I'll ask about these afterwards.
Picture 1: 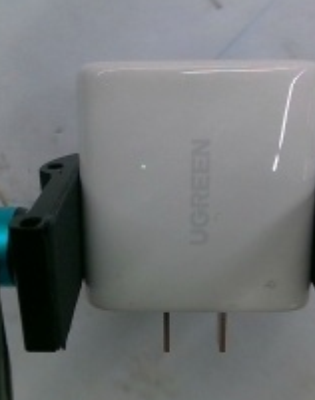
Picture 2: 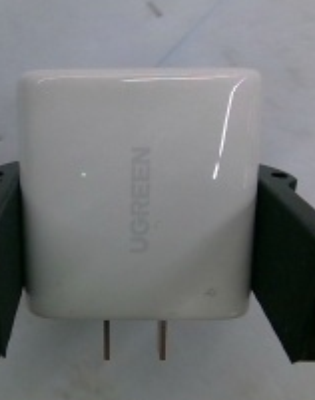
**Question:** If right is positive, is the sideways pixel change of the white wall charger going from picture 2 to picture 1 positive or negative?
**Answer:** Positive

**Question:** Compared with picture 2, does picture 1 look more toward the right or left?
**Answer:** Left

